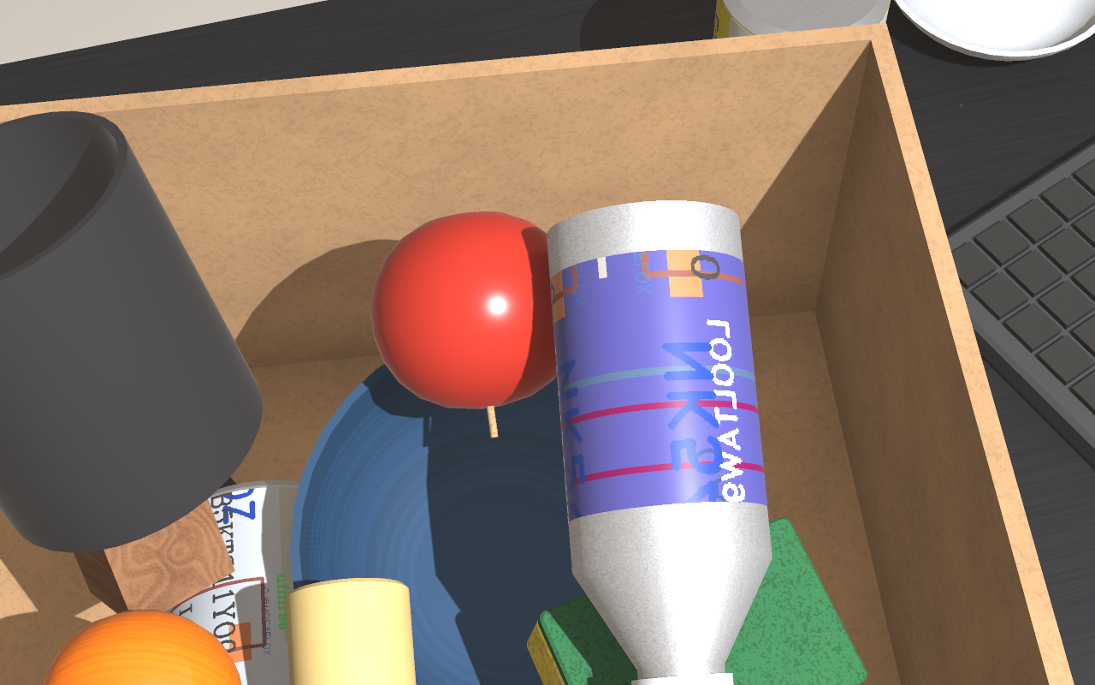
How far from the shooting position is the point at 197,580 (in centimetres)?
59.7

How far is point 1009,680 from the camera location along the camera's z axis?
532 millimetres

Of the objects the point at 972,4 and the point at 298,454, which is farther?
the point at 972,4

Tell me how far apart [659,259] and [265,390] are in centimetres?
25.6

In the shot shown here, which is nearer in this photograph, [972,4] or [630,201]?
[630,201]

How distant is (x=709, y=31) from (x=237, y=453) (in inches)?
14.48

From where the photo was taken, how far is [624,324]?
534 mm

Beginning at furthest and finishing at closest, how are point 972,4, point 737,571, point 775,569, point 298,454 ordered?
point 972,4 > point 298,454 > point 775,569 > point 737,571

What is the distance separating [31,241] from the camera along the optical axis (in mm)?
593

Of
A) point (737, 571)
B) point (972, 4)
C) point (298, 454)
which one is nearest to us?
point (737, 571)

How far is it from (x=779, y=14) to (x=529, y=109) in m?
0.119

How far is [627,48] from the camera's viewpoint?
0.617 m

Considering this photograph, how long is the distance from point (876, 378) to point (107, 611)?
300mm

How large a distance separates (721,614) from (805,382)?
228 mm

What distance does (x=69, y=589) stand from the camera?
2.279 ft

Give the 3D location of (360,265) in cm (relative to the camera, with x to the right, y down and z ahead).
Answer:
(-7.1, -2.9, 69.5)

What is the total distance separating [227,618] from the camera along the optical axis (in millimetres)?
609

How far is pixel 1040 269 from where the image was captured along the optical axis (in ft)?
2.467

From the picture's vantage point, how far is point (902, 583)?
2.142 feet

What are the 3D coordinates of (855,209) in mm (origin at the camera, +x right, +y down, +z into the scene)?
(112, -49, 667)

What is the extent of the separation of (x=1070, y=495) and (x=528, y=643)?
0.245 m

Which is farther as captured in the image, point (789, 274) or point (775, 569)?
point (789, 274)

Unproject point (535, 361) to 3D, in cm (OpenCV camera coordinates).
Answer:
(-0.4, 0.6, 57.7)
